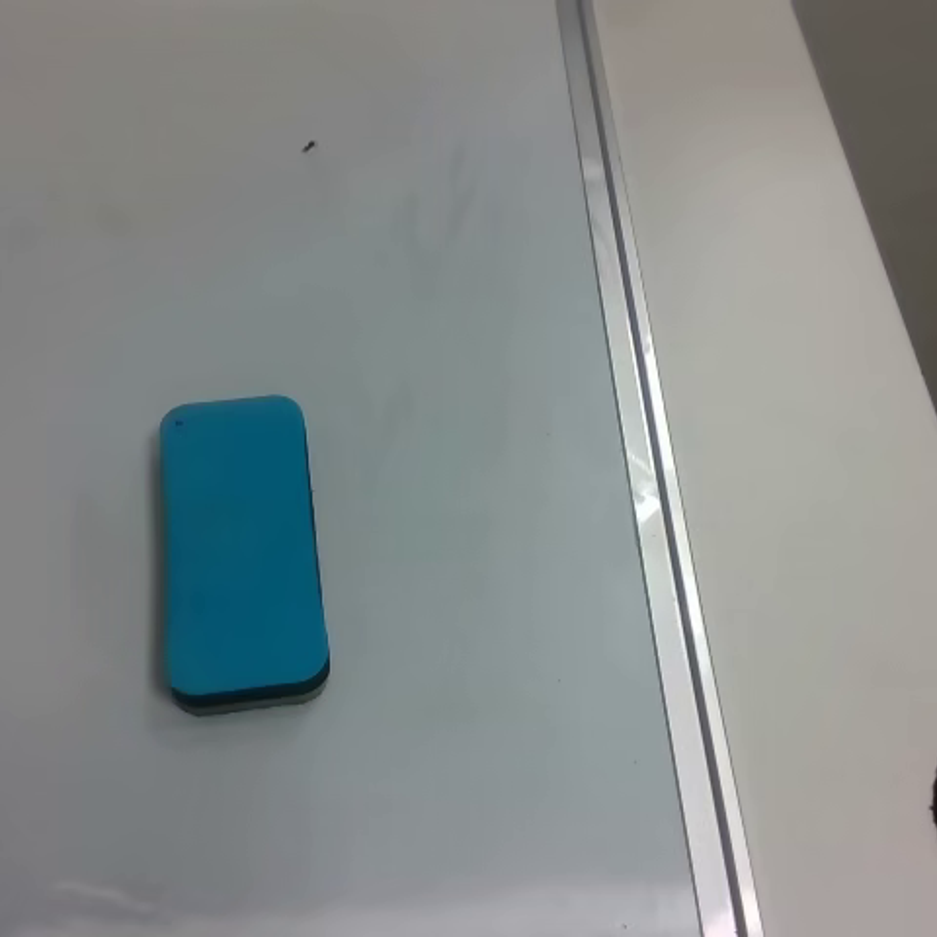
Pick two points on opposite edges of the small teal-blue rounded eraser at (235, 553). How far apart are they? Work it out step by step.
True size: about 4.8 cm
Opposite edges: (163, 561), (315, 546)
Size in pixels = sqrt((315 - 163)^2 + (561 - 546)^2) = 153 px
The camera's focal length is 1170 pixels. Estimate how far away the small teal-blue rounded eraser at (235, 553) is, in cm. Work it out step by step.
Depth = focal length * true size / size in pixels = 1170 * 4.8 / 153 = 36.7 cm
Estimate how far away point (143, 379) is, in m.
0.438
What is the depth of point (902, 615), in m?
0.396
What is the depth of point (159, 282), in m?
0.461
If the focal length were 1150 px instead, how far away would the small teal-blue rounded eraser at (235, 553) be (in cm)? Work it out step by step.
Depth = focal length * true size / size in pixels = 1150 * 4.8 / 153 = 36.1 cm
